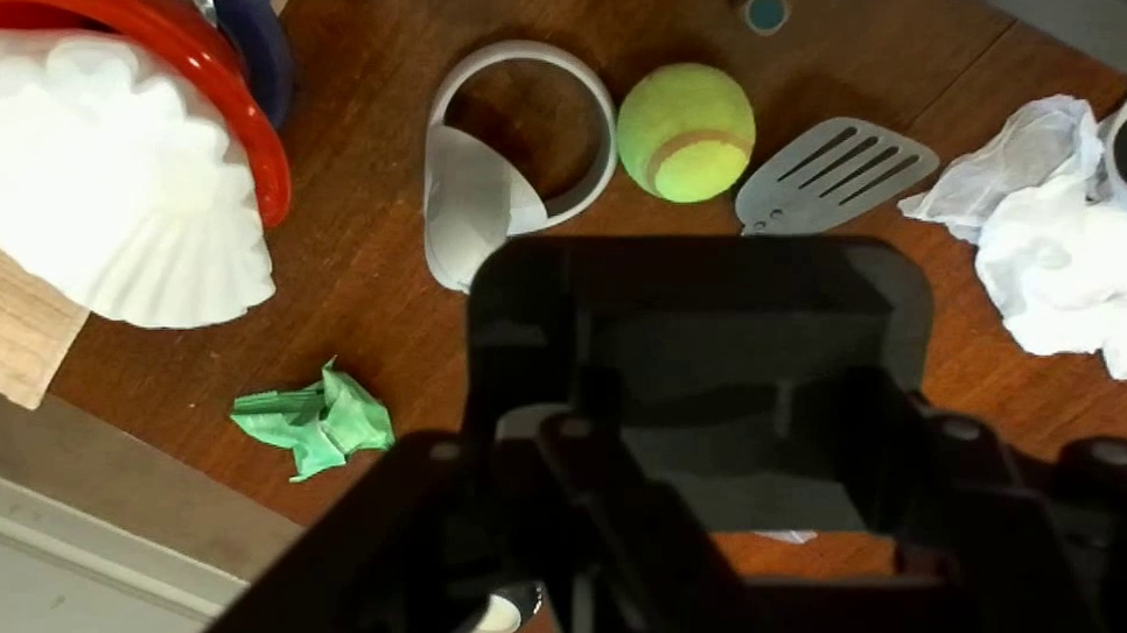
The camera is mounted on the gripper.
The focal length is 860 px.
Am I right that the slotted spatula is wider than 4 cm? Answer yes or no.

yes

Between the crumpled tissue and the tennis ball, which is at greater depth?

crumpled tissue

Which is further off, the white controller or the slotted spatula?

slotted spatula

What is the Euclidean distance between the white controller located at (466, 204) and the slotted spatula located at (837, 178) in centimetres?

18.7

